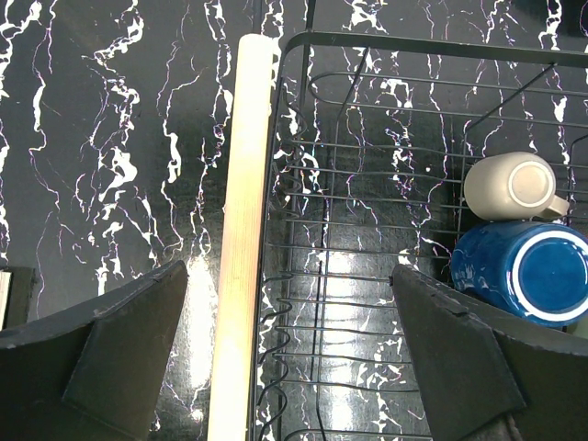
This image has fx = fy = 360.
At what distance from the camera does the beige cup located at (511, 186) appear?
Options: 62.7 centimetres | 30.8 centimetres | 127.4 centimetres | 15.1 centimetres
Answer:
30.8 centimetres
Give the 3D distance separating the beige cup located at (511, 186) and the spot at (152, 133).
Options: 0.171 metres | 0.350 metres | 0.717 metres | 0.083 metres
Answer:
0.350 metres
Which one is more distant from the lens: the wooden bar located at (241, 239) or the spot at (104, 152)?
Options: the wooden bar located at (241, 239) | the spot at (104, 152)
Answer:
the spot at (104, 152)
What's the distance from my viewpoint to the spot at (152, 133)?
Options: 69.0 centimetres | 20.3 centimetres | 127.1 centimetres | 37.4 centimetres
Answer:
37.4 centimetres
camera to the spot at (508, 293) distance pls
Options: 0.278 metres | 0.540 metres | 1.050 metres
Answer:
0.278 metres
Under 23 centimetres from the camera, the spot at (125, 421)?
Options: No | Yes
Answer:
Yes
